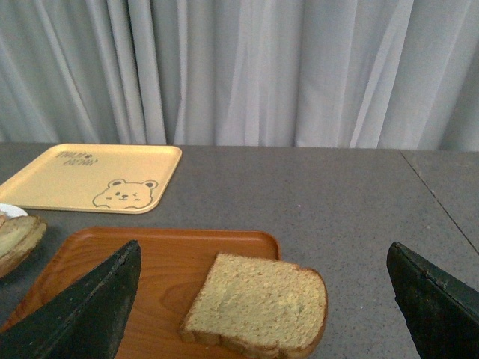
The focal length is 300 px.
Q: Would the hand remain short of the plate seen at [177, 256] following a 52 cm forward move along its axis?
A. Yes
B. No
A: B
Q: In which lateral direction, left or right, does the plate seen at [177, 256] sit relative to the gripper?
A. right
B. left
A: B
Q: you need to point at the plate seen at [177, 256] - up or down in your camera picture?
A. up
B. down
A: B
